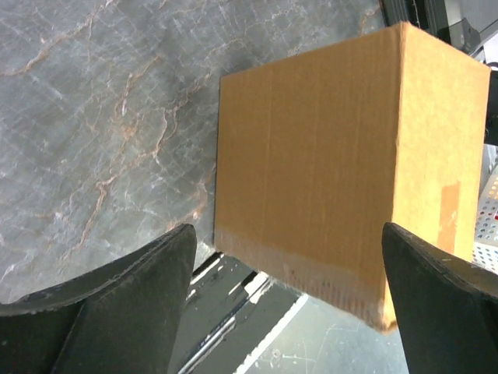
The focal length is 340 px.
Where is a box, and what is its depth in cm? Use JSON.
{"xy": [353, 120], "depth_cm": 19.0}
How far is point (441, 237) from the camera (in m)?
0.209
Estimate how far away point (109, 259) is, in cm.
26.5
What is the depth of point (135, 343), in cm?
9.0
